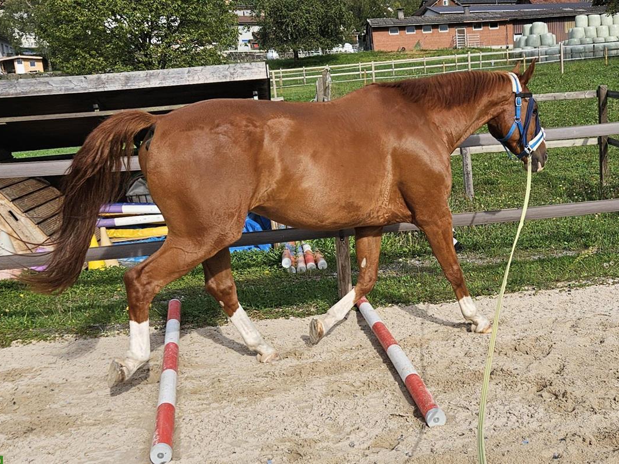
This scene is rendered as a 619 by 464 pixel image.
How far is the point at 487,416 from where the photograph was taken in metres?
3.33

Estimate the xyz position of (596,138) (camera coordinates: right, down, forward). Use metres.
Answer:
(4.45, -1.45, 9.08)

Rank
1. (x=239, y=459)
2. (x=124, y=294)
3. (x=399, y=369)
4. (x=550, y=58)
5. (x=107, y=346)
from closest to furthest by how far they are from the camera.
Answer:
(x=239, y=459) → (x=399, y=369) → (x=107, y=346) → (x=124, y=294) → (x=550, y=58)

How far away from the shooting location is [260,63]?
19.7 ft

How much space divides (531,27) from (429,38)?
60.3 ft

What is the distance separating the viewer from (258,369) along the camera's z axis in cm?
413

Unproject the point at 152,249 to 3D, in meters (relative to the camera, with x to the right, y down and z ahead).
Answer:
(-1.32, 0.14, 4.85)

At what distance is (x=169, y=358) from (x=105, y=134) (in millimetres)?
1553

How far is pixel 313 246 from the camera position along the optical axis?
23.5 feet

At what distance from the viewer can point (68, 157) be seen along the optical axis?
9699 millimetres

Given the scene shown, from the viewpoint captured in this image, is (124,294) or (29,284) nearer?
(29,284)

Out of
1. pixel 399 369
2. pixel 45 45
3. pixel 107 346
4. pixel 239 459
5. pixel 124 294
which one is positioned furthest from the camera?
pixel 45 45

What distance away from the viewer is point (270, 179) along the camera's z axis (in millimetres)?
3728

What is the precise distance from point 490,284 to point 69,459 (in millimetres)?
3915

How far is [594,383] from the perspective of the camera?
358cm

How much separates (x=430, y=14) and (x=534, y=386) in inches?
2761

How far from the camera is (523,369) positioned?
3834 millimetres

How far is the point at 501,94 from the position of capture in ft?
14.4

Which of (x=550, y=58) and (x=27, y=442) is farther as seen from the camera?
(x=550, y=58)

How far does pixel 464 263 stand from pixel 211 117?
3630 millimetres

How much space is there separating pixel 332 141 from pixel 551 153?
9196 mm

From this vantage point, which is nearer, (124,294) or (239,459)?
(239,459)

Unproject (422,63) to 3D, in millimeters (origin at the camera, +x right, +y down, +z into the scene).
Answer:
(7514, -11220, 38679)
